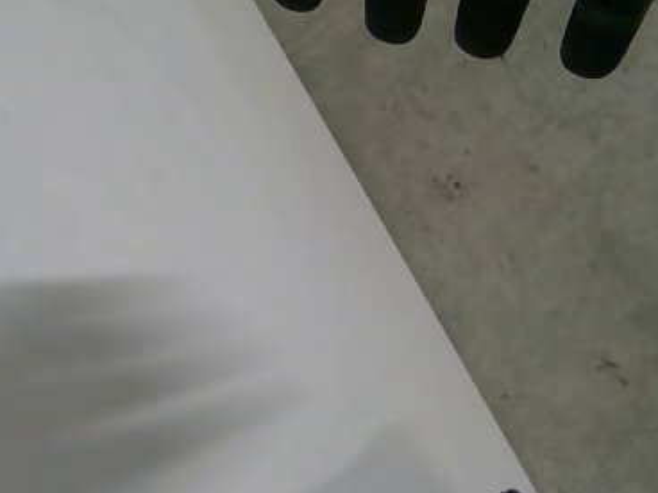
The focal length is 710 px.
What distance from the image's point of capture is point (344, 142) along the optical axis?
70.3cm

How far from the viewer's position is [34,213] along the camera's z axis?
0.27m

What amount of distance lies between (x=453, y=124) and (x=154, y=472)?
0.49 metres

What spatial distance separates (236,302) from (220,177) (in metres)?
0.10

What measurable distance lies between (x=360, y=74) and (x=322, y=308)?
324 millimetres

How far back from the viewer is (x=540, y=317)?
24.68 inches

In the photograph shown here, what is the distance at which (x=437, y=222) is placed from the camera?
0.66 metres

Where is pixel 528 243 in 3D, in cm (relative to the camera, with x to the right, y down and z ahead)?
(17.2, -0.1, 63.2)

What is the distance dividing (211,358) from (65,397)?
0.302 ft

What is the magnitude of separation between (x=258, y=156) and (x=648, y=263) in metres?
0.33

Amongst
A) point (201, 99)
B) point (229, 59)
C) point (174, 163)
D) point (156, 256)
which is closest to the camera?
point (156, 256)

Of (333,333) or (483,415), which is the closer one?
(333,333)

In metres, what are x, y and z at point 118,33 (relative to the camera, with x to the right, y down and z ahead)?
(-0.126, -0.128, 0.420)

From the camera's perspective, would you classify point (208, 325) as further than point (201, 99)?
No

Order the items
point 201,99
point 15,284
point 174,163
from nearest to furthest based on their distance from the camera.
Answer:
1. point 15,284
2. point 174,163
3. point 201,99

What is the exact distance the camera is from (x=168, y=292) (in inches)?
12.40

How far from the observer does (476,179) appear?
0.65m

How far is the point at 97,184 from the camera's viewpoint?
314 millimetres

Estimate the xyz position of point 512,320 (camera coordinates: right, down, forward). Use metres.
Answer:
(0.161, 0.066, 0.637)

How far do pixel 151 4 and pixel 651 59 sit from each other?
1.297 feet

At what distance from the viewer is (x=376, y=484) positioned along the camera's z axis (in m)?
0.38

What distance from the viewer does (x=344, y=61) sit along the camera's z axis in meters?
0.70

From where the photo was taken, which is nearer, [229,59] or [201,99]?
[201,99]
